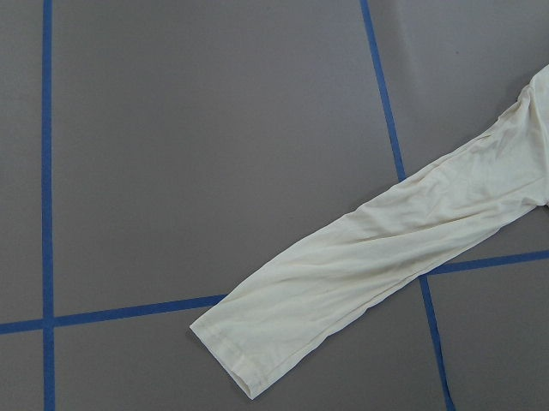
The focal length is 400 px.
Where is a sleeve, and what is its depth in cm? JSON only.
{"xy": [338, 271], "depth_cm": 43.9}
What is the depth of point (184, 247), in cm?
42.8
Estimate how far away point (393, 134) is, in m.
0.497
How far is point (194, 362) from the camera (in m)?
0.403
